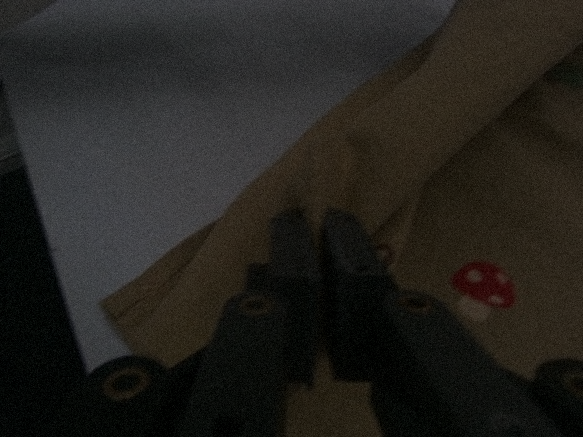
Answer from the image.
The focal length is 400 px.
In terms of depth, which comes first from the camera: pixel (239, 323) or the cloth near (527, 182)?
pixel (239, 323)

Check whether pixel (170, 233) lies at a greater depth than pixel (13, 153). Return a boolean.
false

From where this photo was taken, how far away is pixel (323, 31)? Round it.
28 cm

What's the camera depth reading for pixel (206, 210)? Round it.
19 cm

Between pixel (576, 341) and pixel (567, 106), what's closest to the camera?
pixel (576, 341)

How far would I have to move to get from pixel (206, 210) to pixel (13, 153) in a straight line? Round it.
114 cm

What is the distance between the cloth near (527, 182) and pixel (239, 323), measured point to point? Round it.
18 cm

